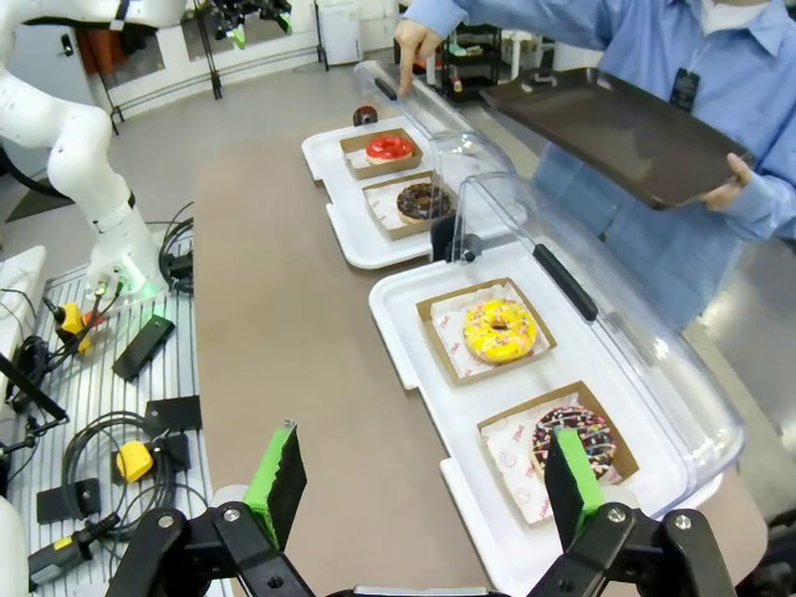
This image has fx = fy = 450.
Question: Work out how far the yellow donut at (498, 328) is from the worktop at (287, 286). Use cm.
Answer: About 32.0 cm

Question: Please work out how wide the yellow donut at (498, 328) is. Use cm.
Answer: About 9.0 cm

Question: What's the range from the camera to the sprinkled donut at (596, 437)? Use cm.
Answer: About 43.8 cm

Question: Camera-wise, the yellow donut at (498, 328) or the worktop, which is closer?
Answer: The yellow donut

